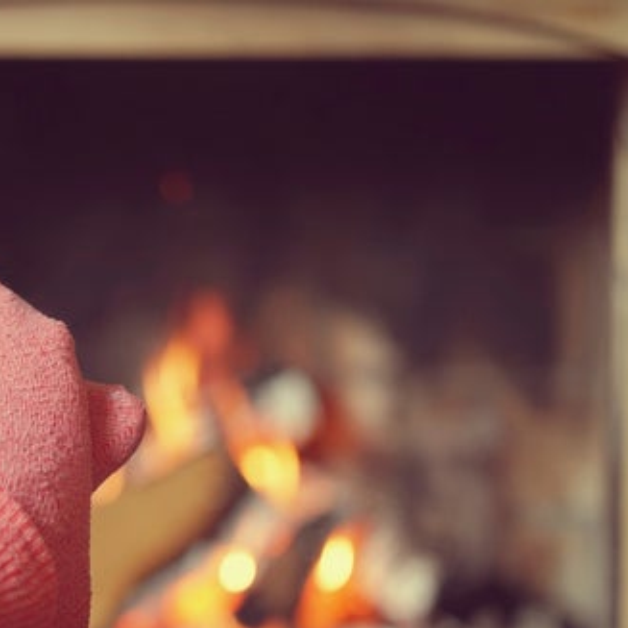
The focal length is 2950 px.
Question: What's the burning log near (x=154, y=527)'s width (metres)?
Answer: ~0.08 m

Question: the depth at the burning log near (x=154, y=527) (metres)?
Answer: ~2.87 m

